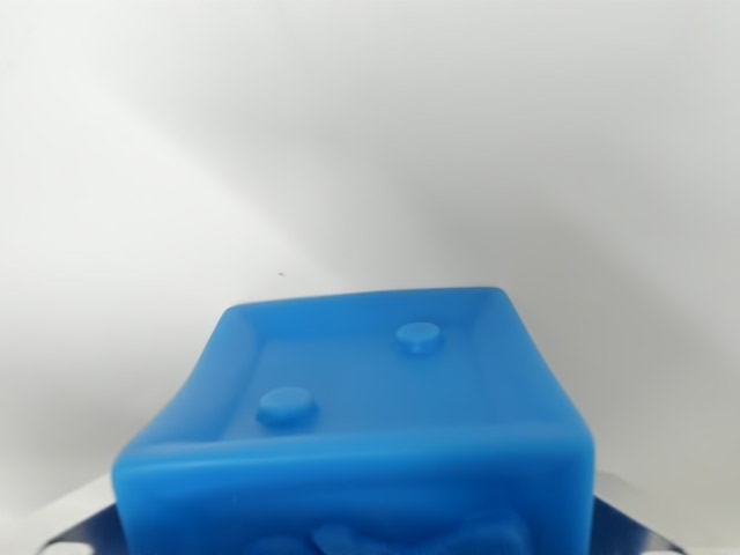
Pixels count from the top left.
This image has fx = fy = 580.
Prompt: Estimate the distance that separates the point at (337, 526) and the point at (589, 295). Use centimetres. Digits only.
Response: 6.8

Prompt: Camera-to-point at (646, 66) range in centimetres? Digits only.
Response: 10.2

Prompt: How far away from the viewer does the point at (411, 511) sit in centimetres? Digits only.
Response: 7.0

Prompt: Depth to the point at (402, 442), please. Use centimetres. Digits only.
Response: 6.9

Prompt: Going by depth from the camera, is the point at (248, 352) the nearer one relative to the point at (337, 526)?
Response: No.

